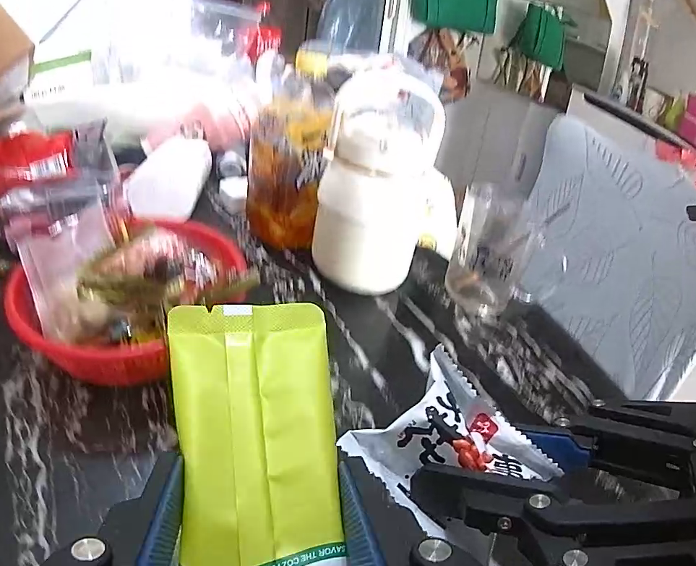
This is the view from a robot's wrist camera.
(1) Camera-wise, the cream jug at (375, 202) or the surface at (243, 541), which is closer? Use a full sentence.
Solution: Between the cream jug at (375, 202) and the surface at (243, 541), the lens is nearest to the surface at (243, 541).
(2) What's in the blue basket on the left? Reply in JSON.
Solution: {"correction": "the basket is red, not blue", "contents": "assorted packaged items"}
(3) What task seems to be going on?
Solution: Picking up or handling packaged items
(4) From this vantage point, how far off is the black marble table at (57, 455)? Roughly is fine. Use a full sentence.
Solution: The camera sees the black marble table at (57, 455) at a depth of 21 cm.
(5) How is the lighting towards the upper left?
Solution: Very bright and washed out
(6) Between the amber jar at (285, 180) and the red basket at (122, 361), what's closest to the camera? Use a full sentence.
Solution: Measured from the camera, the closer of the amber jar at (285, 180) and the red basket at (122, 361) is the red basket.
